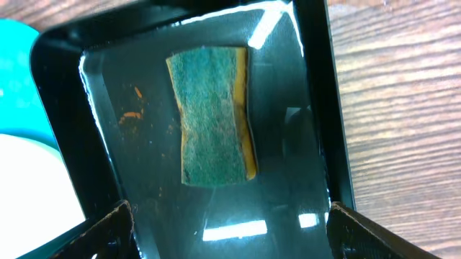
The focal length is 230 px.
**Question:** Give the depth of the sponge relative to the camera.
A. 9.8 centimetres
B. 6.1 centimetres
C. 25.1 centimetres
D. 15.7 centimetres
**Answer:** D

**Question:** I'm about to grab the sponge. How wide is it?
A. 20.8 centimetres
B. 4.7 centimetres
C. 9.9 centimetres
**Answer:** B

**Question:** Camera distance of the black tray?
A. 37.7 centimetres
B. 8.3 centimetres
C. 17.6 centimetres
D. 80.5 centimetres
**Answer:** C

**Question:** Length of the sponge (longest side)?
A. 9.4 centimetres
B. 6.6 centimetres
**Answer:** A

